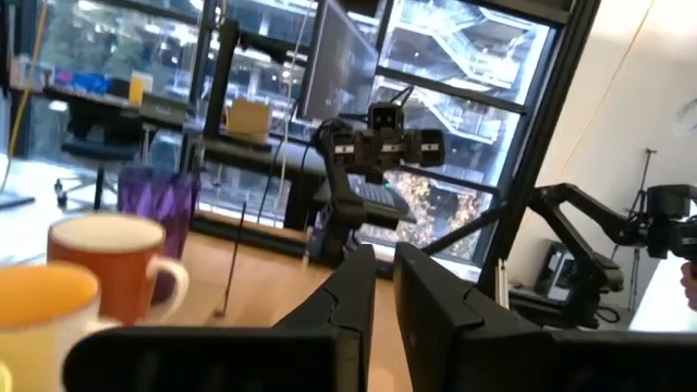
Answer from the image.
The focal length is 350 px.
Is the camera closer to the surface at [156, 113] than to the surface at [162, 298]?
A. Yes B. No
B
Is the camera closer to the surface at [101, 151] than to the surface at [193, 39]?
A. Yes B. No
A
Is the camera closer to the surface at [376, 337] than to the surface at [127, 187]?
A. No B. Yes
A
